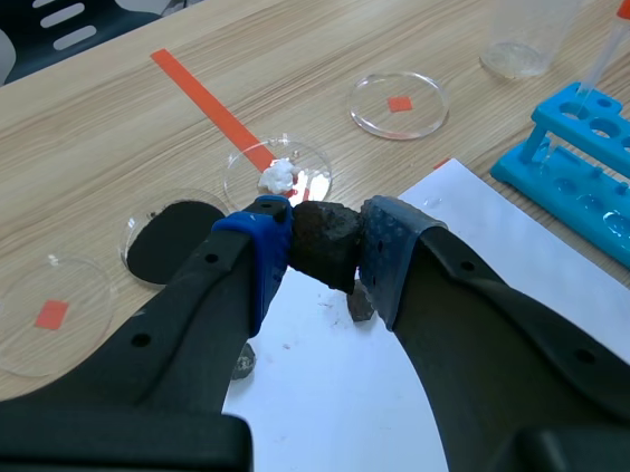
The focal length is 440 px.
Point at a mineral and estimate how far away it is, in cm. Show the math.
Location: (323, 251)
Edges: (323, 283), (329, 204)
Apparent span = sqrt((329 - 323)^2 + (283 - 204)^2) = 79 px
Real span ≈ 2.7 cm
Distance from the camera = focal length * real span / apparent span = 440 * 2.7 / 79 = 15.0 cm
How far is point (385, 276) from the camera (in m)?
0.130
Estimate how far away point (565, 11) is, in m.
0.363
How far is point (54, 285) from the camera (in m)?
0.324
